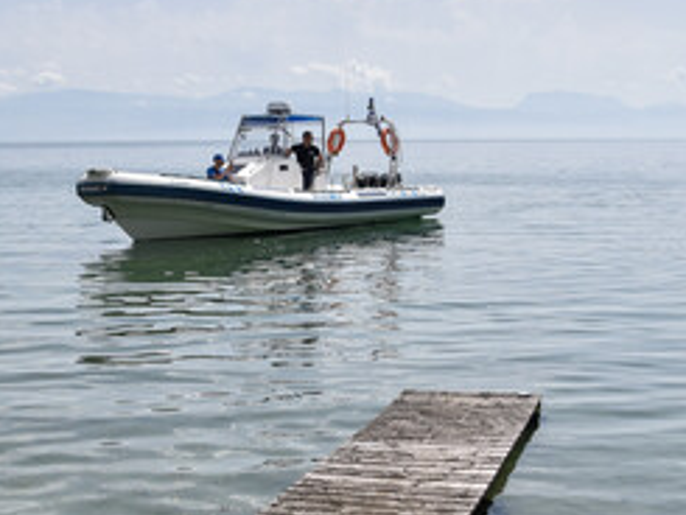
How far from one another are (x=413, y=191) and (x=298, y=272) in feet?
39.0

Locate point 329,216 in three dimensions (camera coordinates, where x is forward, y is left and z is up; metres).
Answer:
(30.47, 0.40, 1.10)

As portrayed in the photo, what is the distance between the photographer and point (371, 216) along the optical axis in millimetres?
32461

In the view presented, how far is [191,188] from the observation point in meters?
26.3

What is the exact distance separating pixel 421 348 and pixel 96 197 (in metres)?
12.8

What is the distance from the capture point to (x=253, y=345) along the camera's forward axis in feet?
49.6

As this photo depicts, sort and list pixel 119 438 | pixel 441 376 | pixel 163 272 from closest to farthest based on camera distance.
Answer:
pixel 119 438
pixel 441 376
pixel 163 272

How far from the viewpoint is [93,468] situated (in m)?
9.26

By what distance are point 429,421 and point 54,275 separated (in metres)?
14.9

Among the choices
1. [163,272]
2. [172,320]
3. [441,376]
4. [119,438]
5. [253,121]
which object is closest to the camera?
[119,438]

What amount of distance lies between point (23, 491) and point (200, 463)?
1.54 metres

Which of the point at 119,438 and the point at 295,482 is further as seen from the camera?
the point at 119,438

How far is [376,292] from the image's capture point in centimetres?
2070

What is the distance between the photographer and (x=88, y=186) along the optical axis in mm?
25827

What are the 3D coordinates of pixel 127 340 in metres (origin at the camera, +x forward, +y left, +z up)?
(15.54, 3.02, -1.16)

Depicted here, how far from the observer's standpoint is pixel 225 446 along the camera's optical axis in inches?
396

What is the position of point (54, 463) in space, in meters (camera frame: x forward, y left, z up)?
(9.42, 2.45, -1.75)

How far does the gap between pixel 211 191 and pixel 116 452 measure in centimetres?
1717

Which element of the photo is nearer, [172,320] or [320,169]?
[172,320]

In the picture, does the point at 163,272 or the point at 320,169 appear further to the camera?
the point at 320,169

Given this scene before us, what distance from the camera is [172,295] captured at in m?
20.2

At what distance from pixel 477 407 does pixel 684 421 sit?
2.04 meters

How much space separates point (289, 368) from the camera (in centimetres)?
1374
